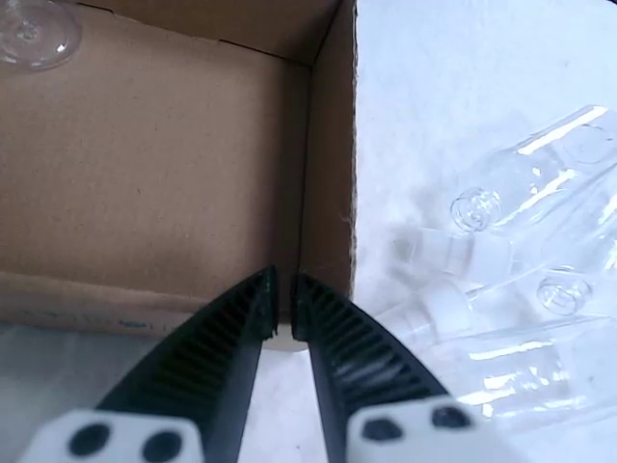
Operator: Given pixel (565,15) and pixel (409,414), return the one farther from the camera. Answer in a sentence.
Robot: I think pixel (565,15).
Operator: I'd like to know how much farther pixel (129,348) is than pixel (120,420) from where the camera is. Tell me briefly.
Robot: By about 3.9 inches.
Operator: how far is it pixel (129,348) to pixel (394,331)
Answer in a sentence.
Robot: That's roughly 4.4 inches.
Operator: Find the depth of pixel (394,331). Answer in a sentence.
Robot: Its depth is about 7.5 inches.
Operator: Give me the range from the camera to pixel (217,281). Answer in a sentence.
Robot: I'd estimate 7.4 inches.
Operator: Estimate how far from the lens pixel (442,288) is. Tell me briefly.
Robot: 7.6 inches.
